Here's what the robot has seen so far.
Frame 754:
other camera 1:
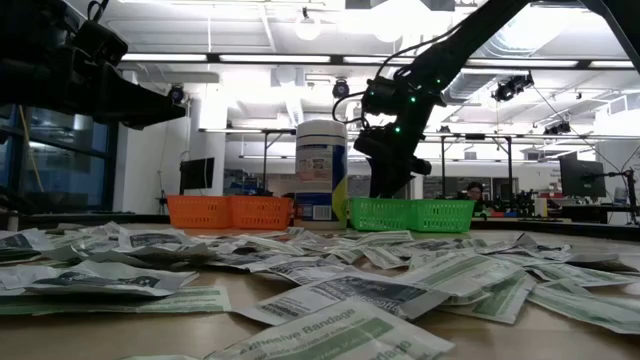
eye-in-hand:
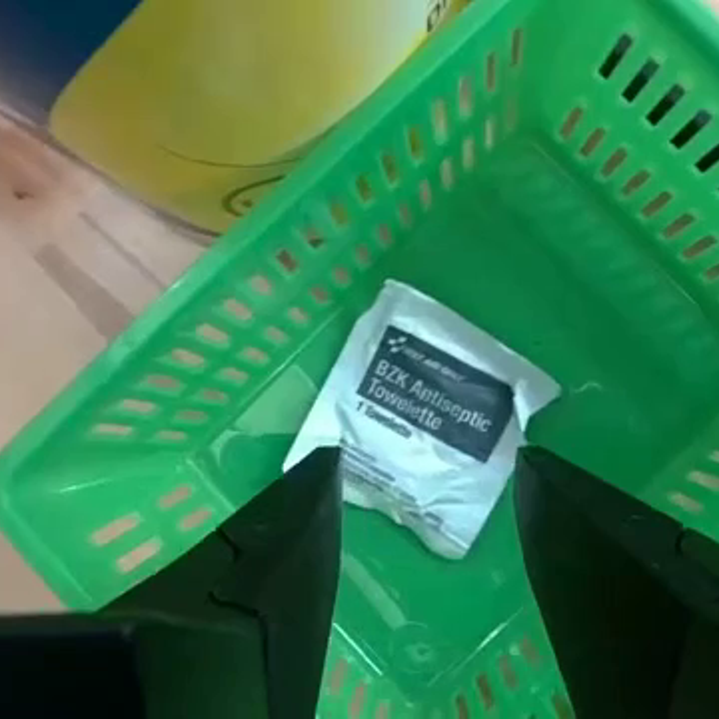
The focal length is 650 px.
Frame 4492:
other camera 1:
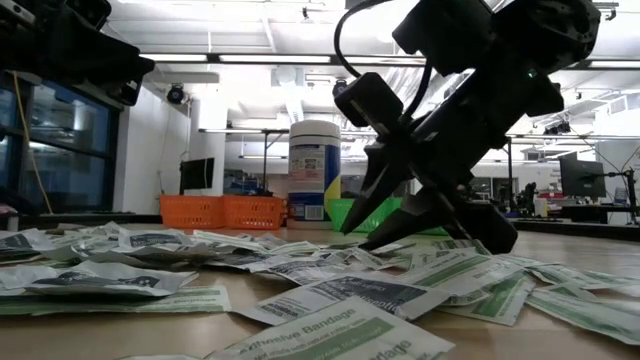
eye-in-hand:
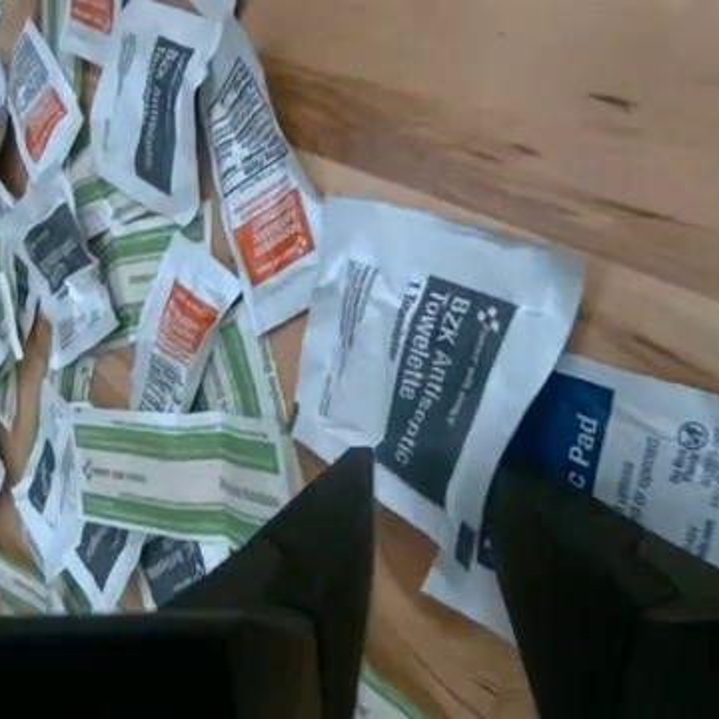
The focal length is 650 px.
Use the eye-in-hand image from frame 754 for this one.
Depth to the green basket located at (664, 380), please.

6.3 inches

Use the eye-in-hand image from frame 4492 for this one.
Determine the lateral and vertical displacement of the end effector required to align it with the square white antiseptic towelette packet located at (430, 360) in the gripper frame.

0.0 inches left and 0.6 inches up

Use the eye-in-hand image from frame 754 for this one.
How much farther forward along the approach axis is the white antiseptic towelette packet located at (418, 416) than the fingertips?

1.9 inches

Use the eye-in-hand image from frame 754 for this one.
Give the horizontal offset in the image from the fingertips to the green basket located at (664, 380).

2.4 inches right

